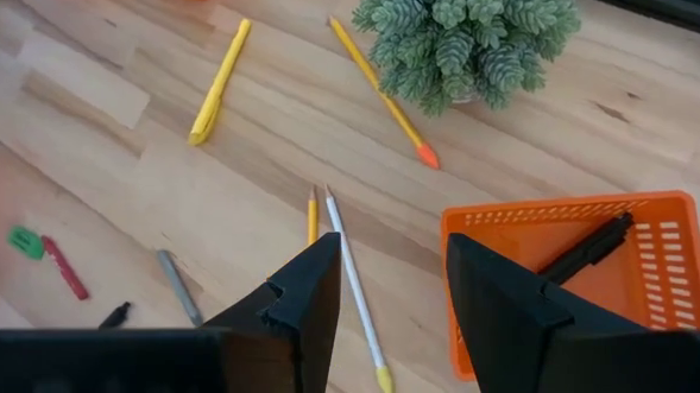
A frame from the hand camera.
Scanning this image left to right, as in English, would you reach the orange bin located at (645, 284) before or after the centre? after
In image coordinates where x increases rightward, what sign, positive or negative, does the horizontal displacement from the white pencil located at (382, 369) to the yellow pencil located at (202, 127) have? negative
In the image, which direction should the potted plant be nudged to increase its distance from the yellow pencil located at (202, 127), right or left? right
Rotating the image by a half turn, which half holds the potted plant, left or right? left
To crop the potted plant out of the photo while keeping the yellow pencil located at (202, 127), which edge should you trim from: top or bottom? top
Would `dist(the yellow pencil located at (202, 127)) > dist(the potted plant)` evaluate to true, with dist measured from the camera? yes
